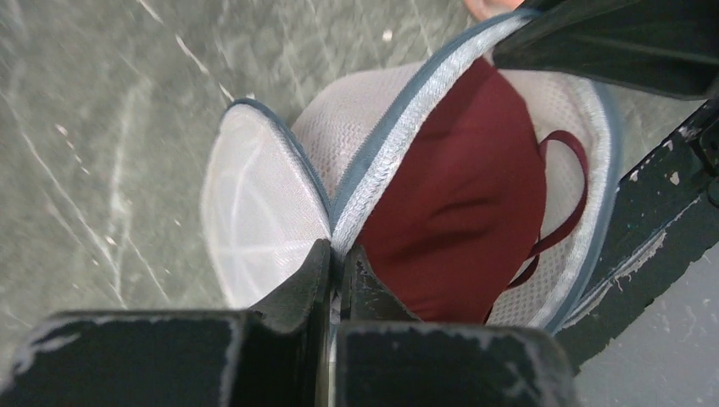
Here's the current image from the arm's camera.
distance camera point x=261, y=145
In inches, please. Roughly 6.8 in from the viewpoint.
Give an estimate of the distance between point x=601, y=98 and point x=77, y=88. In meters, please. Roughly 0.320 m.
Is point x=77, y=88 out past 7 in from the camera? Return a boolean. True
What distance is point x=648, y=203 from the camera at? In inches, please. Depth: 12.8 in.
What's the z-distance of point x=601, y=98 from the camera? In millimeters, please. I'd estimate 178 mm.
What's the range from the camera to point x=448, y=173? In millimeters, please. Its depth is about 216 mm.
